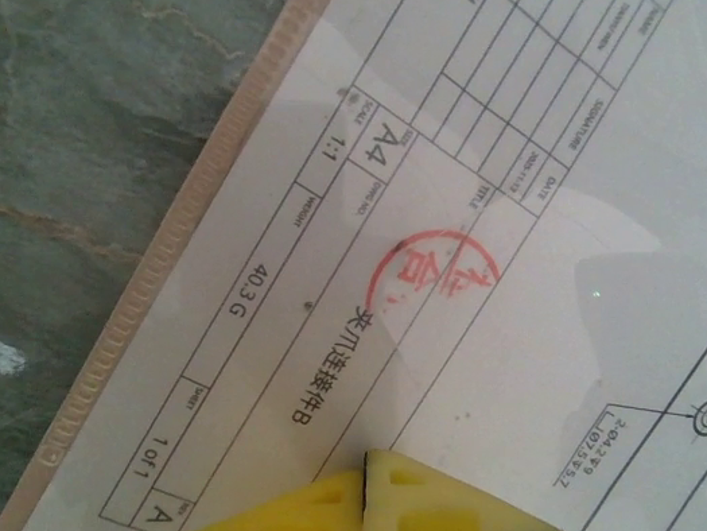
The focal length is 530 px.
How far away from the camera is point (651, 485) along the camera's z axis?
107 millimetres

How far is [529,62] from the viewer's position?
8.6 centimetres

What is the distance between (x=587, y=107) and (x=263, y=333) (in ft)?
0.22

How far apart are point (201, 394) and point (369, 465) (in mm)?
29

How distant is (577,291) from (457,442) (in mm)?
35

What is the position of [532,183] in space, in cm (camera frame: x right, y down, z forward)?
(3.1, -1.4, 9.1)

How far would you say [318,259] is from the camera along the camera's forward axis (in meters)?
0.09

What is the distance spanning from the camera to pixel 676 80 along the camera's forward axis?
9.3 centimetres

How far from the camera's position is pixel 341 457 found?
9.2 cm

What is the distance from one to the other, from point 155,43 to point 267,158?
0.02m

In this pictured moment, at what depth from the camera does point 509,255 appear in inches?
3.63

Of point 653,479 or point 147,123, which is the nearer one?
point 147,123

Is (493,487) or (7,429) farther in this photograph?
(493,487)

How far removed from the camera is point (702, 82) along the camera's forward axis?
0.310 feet

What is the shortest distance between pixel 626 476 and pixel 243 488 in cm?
7.7

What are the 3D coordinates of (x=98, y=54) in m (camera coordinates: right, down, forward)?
(-0.035, -0.029, 0.073)

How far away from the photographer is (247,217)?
8.1 centimetres

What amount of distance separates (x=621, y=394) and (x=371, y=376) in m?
0.05

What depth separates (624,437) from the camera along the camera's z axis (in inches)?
4.09

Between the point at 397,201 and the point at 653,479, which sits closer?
the point at 397,201

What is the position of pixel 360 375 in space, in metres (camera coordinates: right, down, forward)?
(0.001, 0.019, 0.090)
